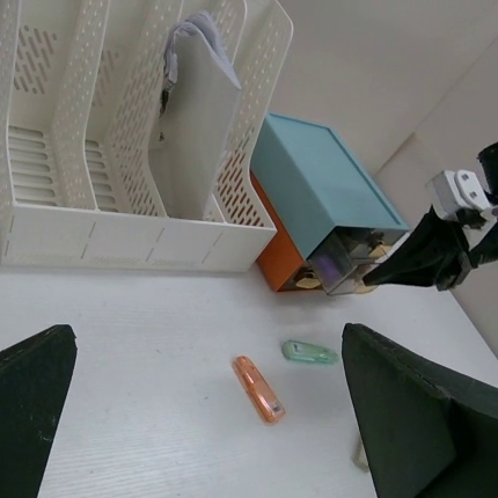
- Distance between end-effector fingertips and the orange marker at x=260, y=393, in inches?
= 15.2
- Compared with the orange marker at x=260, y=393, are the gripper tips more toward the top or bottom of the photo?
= top
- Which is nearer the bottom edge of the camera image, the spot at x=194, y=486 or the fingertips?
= the spot at x=194, y=486
